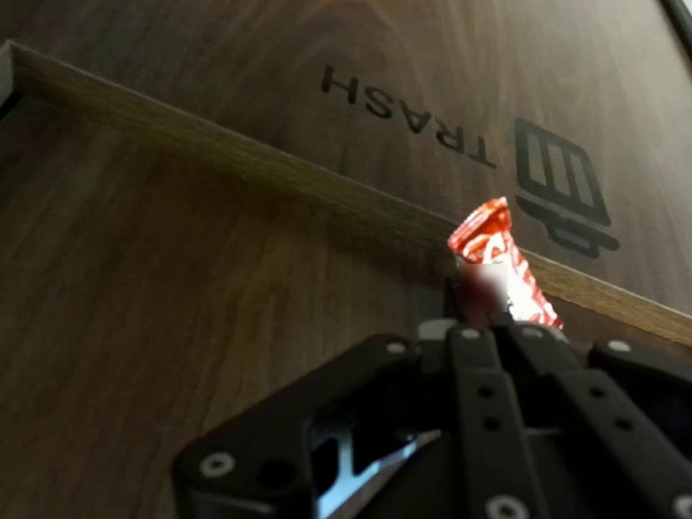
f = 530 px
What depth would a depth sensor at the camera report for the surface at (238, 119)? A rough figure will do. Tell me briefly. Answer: 7 inches from the camera.
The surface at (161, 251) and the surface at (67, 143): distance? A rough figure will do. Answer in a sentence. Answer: My estimate is 2 inches.
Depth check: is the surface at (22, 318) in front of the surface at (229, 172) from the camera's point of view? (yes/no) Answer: yes
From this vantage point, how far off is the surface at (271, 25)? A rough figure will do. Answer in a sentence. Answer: That's 9 inches.
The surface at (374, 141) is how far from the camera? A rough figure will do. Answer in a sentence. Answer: I'd say 8 inches.
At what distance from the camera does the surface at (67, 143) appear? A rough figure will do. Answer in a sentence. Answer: That's 7 inches.
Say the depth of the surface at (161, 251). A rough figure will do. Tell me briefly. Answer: Close to 6 inches.
